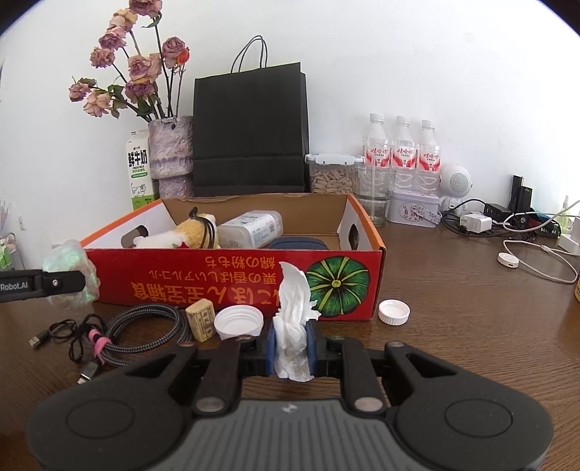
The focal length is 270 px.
Q1. Please tell me the depth of pixel <329, 172> as seen from the camera.
A: 523 millimetres B: 2226 millimetres C: 253 millimetres D: 1079 millimetres
A1. A

Q2. Please tell me the depth of the white tissue at <294, 326> as seen from the camera.
A: 88 millimetres B: 135 millimetres
A2. B

Q3. Please tell me the depth of the bench at <471, 319> as seen from the camera.
A: 120 millimetres B: 427 millimetres C: 226 millimetres
A3. C

Q4. Please tell me the depth of pixel <297, 285> as seen from the camera.
A: 263 millimetres B: 158 millimetres
A4. B

